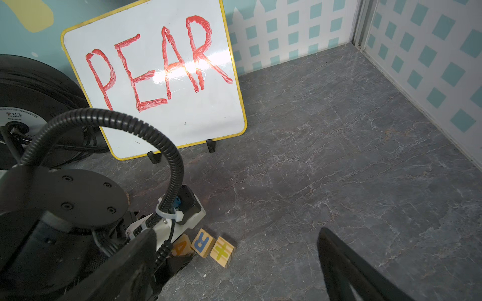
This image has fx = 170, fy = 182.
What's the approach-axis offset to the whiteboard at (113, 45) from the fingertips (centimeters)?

Approx. 33.4 centimeters.

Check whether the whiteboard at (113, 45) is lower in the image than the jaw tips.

No.

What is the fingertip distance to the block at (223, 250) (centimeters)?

Approx. 19.7 centimeters.

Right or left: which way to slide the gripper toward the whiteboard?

Left.

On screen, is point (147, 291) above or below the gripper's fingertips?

Below.

